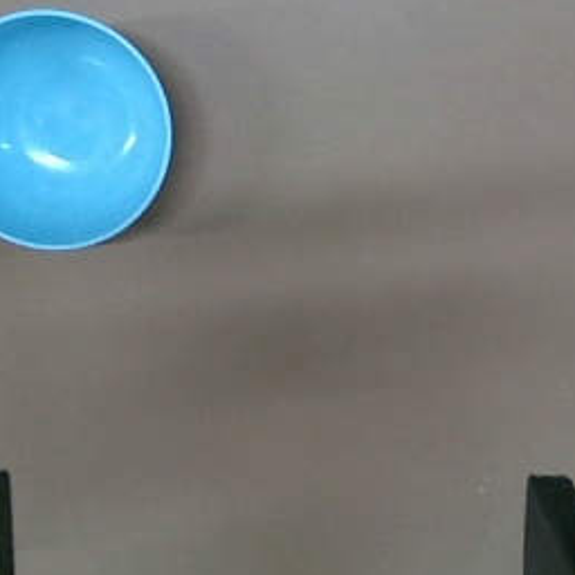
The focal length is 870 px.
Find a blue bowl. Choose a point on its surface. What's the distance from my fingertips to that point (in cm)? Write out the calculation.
Where the fingertips would meet: pixel (273, 493), depth ≈ 16.4 cm
Blue bowl: pixel (48, 115), depth ≈ 51.7 cm
Ahead = object depth - fingertip depth = 51.7 - 16.4 = 35.3 cm
Right of the fingertips ≈ -15.6 cm
Down from the fingertips ≈ -9.1 cm
Distance = sqrt(ahead^2 + right^2 + down^2) = sqrt(35.3^2 + (-15.6)^2 + (-9.1)^2) = 39.7 cm
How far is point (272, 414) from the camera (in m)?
0.568
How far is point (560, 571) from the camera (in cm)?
12.5
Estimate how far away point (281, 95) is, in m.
0.531
